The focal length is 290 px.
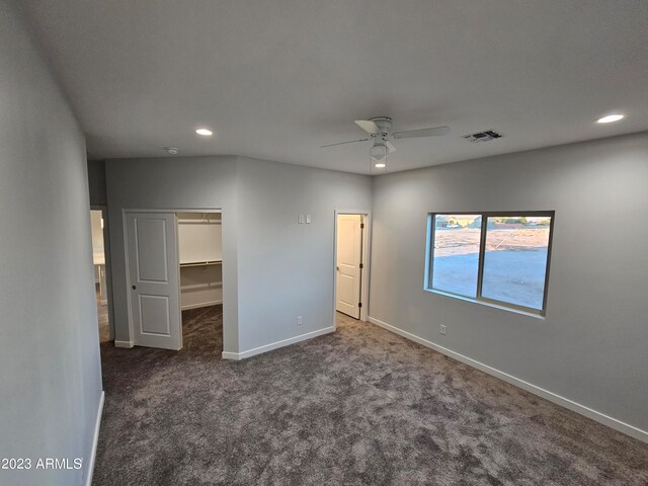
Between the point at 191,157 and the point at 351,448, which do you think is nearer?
the point at 351,448

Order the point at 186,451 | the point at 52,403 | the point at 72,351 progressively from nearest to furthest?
the point at 52,403
the point at 72,351
the point at 186,451

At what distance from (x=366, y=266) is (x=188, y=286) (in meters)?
3.56

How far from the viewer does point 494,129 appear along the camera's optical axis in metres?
2.44

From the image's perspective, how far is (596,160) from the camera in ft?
8.74

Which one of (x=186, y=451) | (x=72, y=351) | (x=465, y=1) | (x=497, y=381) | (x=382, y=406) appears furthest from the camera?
(x=497, y=381)

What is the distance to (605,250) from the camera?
8.64 ft

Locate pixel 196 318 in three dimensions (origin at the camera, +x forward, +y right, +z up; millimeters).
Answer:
(5266, -2344, -1391)

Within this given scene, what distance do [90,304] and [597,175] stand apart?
478 centimetres

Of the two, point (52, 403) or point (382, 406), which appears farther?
point (382, 406)

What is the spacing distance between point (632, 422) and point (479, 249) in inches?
80.5

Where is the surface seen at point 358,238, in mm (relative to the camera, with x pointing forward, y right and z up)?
(5129, 628, 82)

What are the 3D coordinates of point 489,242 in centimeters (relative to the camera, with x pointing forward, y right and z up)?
(362, 210, 1)

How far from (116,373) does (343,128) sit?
147 inches

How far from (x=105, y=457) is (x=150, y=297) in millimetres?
2067

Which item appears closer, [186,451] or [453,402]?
[186,451]

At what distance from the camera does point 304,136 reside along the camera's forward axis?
8.81ft

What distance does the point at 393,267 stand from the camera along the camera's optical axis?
4.69m

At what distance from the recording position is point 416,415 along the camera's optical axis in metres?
2.73

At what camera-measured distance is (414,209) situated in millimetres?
4320

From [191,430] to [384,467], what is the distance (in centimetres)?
164

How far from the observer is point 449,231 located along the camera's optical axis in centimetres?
408

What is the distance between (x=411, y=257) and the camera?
4.38 meters
